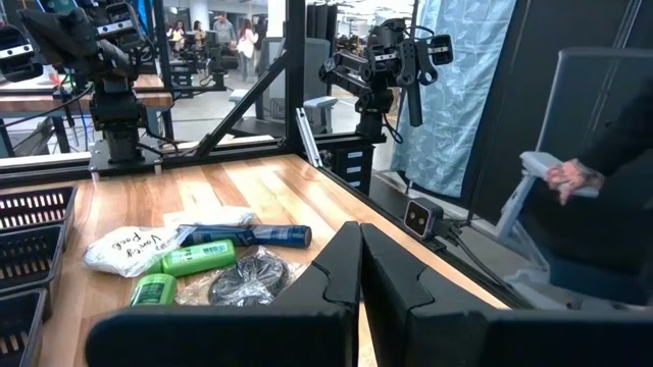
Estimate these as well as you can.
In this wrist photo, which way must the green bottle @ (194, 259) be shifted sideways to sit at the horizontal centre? right
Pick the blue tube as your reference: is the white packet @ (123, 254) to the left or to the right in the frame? left
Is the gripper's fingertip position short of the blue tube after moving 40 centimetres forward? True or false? false
